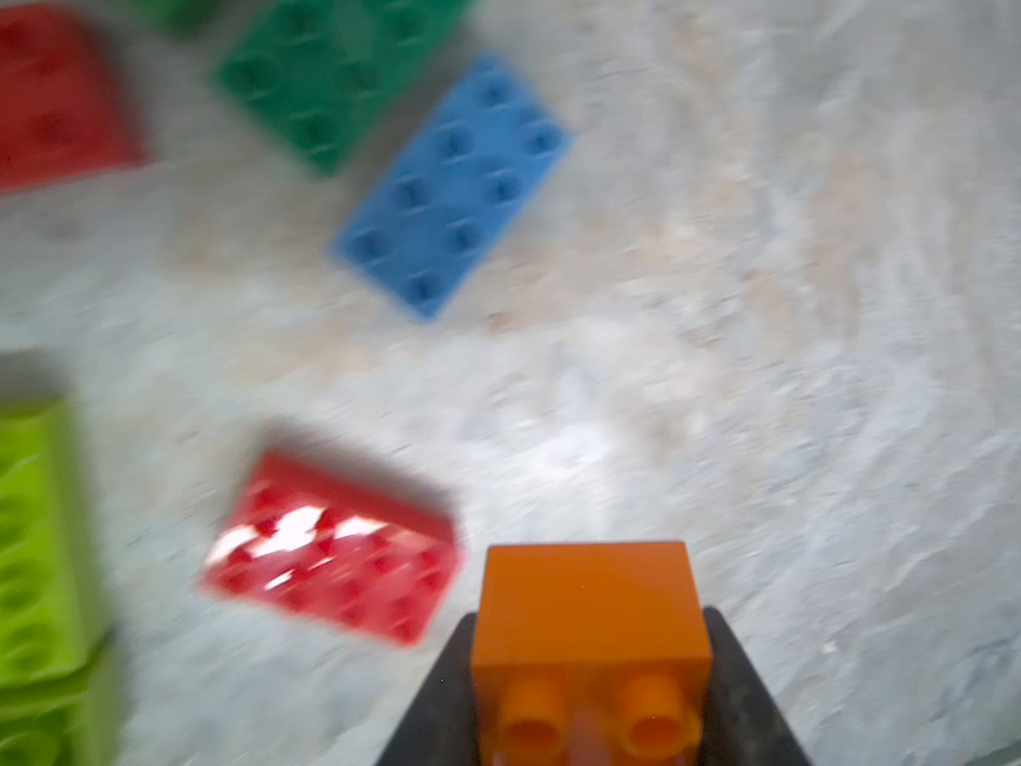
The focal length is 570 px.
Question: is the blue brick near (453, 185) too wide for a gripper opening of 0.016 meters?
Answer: Yes

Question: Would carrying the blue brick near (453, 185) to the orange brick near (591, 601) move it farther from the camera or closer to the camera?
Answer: Closer

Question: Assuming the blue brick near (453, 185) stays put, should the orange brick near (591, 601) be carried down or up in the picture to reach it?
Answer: Up

